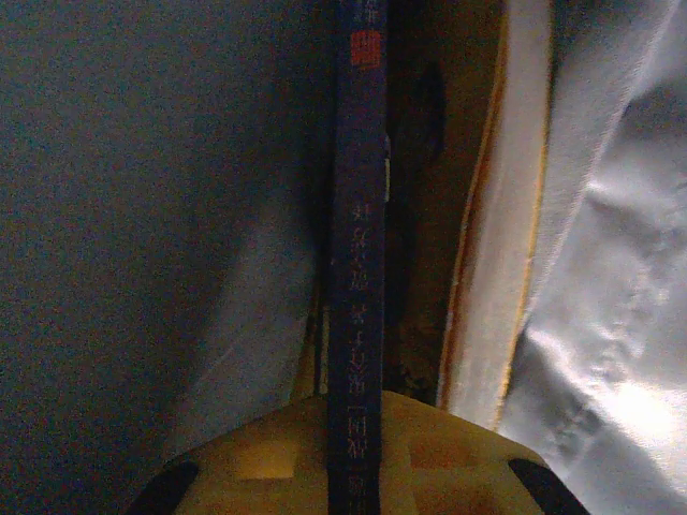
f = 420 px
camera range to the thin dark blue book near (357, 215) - 67 millimeters.
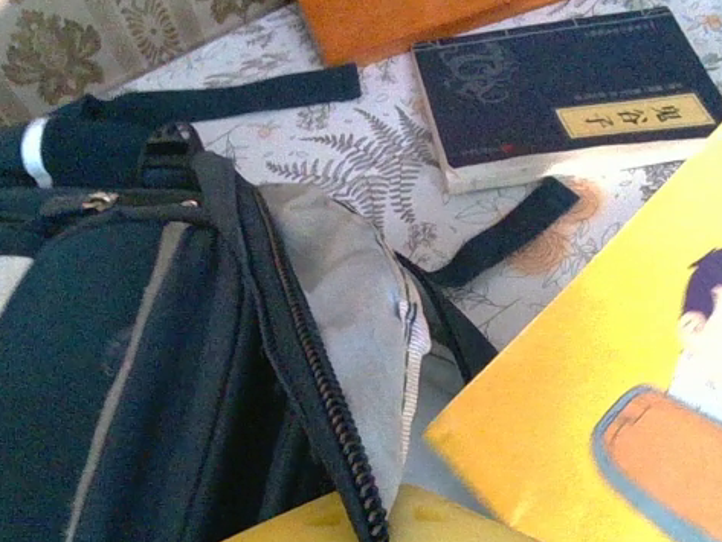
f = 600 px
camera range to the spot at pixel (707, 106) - 373 millimeters.
